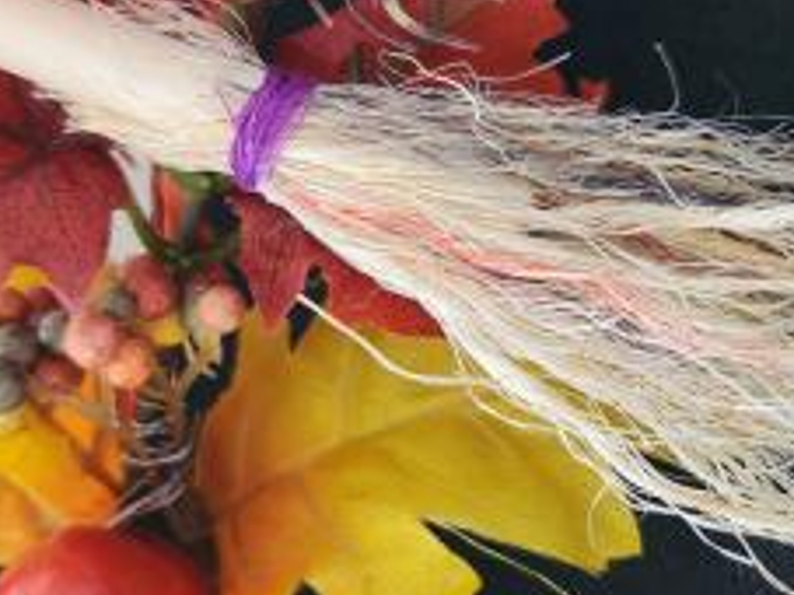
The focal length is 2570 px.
1. Depth of the berry cluster from the viewer? A rough figure will do.
about 35 cm
